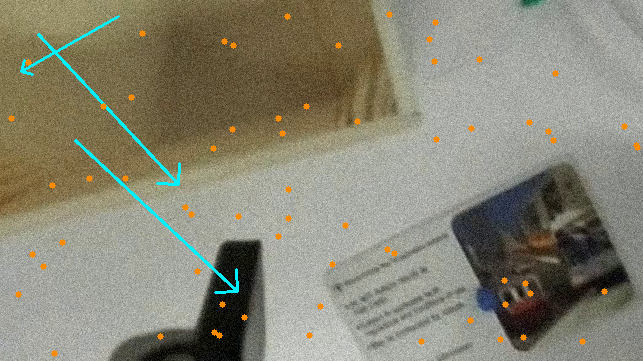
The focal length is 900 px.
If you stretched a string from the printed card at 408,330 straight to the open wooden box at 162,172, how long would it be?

approximately 107 mm

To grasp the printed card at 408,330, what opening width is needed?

approximately 51 mm

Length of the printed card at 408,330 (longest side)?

approximately 85 mm

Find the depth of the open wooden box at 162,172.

approximately 211 mm

